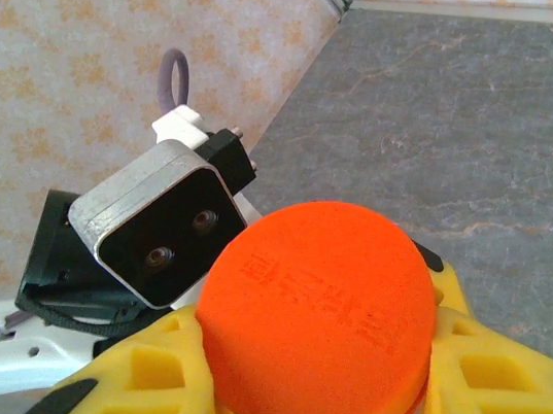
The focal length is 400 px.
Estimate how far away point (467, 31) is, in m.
0.58
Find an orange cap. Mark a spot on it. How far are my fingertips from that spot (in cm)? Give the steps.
Where the fingertips would meet: pixel (331, 334), depth ≈ 9.3 cm
Orange cap: pixel (317, 302), depth ≈ 8.0 cm
Ahead = object depth − fingertip depth = 8.0 − 9.3 = -1.3 cm
Right of the fingertips ≈ -0.3 cm
Down from the fingertips ≈ -1.1 cm
Total distance = √(ahead² + right² + down²) = √((-1.3)² + (-0.3)² + (-1.1)²) = 1.7 cm
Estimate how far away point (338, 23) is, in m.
0.86
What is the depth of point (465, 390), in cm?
6.1
